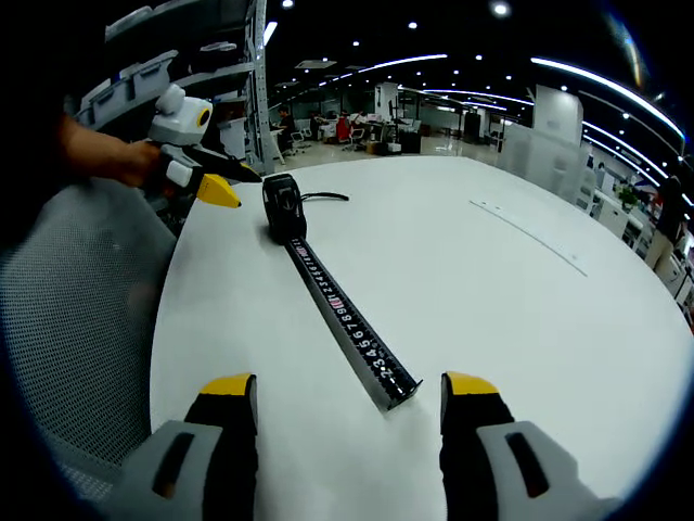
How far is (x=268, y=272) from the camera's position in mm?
254

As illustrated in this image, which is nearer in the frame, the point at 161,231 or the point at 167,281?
the point at 167,281

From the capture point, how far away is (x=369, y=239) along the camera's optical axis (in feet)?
1.009

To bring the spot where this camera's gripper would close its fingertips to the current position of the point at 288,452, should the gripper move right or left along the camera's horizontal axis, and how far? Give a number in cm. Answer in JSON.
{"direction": "left", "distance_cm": 4.4}

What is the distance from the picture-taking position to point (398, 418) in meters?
0.129

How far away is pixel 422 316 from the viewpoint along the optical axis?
0.200 meters

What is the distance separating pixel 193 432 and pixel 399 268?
0.792 ft

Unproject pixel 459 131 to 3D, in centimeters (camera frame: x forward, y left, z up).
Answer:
(477.1, -282.9, 357.0)

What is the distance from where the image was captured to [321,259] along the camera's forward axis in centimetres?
27.2

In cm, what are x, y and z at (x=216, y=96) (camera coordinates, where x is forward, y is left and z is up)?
(103.4, 93.0, 118.2)

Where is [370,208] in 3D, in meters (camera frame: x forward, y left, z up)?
(0.387, -0.033, 0.102)

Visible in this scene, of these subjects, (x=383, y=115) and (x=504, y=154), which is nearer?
(x=504, y=154)

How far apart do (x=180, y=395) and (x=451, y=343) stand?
235 millimetres

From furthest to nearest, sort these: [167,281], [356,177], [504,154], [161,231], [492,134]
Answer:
[492,134] → [504,154] → [356,177] → [161,231] → [167,281]

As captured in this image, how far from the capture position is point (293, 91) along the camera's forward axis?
15.540 ft

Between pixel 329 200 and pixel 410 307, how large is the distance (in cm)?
29.0

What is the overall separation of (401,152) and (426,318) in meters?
4.961

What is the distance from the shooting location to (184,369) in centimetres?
14.8

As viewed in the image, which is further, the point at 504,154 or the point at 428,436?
the point at 504,154

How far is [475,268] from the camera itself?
25.4 centimetres

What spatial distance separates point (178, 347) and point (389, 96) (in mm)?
6584

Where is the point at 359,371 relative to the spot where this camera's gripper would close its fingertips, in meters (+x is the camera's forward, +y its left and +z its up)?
(0.032, -0.002, -0.015)

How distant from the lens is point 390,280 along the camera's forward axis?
9.46 inches

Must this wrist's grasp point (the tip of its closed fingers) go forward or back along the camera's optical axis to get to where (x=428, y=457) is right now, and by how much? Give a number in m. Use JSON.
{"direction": "back", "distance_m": 0.022}

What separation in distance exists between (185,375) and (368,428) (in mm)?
156

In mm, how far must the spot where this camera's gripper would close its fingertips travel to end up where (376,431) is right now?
47

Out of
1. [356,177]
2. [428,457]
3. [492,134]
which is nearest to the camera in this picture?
[428,457]
